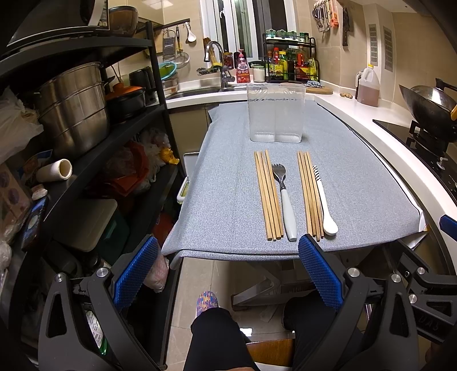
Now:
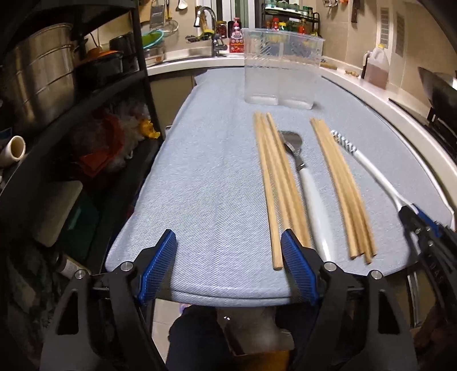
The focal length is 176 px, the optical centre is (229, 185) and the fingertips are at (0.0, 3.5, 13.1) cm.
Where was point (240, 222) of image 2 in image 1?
[246, 218]
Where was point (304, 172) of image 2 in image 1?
[284, 192]
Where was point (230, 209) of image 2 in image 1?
[240, 213]
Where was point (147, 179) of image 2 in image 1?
[188, 198]
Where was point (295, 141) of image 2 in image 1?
[282, 171]
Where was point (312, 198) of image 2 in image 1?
[286, 206]
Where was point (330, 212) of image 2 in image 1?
[298, 213]
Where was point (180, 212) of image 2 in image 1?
[213, 215]
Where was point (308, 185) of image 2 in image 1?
[285, 199]
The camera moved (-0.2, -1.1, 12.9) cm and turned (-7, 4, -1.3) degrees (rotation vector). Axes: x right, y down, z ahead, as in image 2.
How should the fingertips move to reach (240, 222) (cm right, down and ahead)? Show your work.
Match in image 1: (246, 218)
Lens distortion: small
Without the rotation = (246, 218) rotated by (7, -4, 1.3) degrees = (233, 196)
Disparity in y = 196 - 222 = -26 px
Pixels from centre = 196 - 185 = 11 px
Depth = (focal length × move down - pixels from centre × move ahead) / disparity = (176 × (-1.1) - 11 × 12.9) / (-26) = (-193.6 - 141.9) / (-26) = -335.5 / (-26) = 12.9 cm
Right of the camera = (x - centre x) × depth / focal length = (240 - 229) × 12.9 / 176 = 0.8 cm
Down from the camera = (y - centre y) × depth / focal length = (222 - 185) × 12.9 / 176 = 2.7 cm
Offset = (right, down, depth) - fingertips = (0.8, 2.7, 12.9) - (0.0, 3.5, 13.1) = (0.8, -0.8, -0.2) cm
Is that point where the fingertips would close? yes
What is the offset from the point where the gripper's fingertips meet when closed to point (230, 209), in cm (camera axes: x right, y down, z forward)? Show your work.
Match in image 1: (240, 213)
Lens distortion: small
Without the rotation = (240, 213) rotated by (7, -4, 1.3) degrees = (227, 191)
Disparity in y = 191 - 209 = -18 px
Pixels from centre = 191 - 185 = 6 px
Depth = (focal length × move down - pixels from centre × move ahead) / disparity = (176 × (-1.1) - 6 × 12.9) / (-18) = (-193.6 - 77.4) / (-18) = -271 / (-18) = 15.1 cm
Right of the camera = (x - centre x) × depth / focal length = (230 - 229) × 15.1 / 176 = 0.1 cm
Down from the camera = (y - centre y) × depth / focal length = (209 - 185) × 15.1 / 176 = 2.1 cm
Offset = (right, down, depth) - fingertips = (0.1, 2.1, 15.1) - (0.0, 3.5, 13.1) = (0.1, -1.4, 2.0) cm
Is that point where the fingertips would close? no
